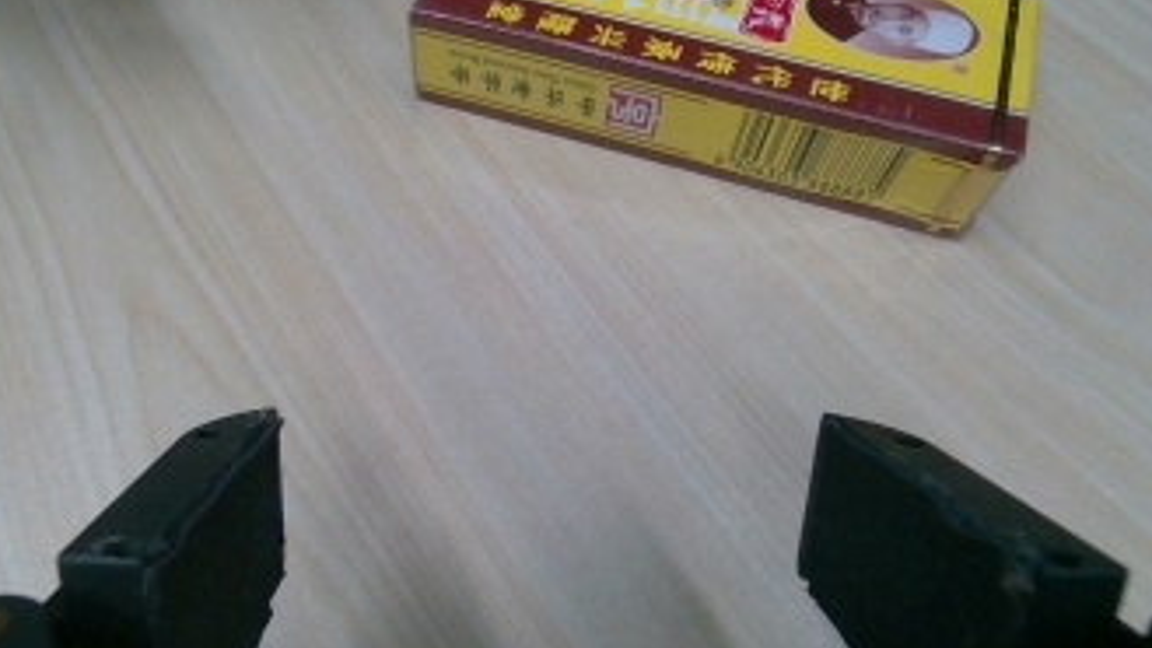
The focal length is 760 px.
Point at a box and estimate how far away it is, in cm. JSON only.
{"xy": [726, 85], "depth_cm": 14.5}
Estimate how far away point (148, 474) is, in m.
0.077
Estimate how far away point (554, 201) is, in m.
0.162
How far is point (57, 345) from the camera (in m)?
0.150
